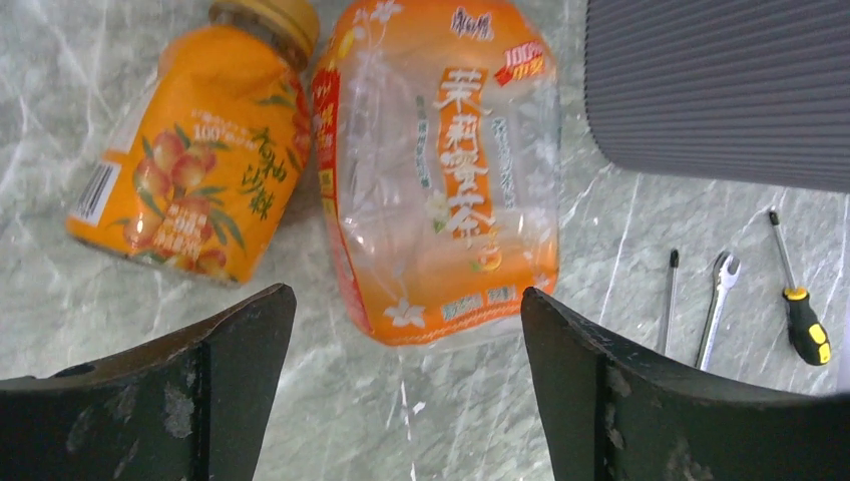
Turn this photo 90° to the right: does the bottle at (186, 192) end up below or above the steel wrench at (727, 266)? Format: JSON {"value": "above"}
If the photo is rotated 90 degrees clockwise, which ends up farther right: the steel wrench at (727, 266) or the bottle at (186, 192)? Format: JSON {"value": "the bottle"}
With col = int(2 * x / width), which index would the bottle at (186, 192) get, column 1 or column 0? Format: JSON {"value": "column 0"}
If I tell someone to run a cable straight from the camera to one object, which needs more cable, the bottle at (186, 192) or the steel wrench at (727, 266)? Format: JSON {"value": "the steel wrench"}
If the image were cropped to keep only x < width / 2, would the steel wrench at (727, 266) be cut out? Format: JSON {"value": "yes"}
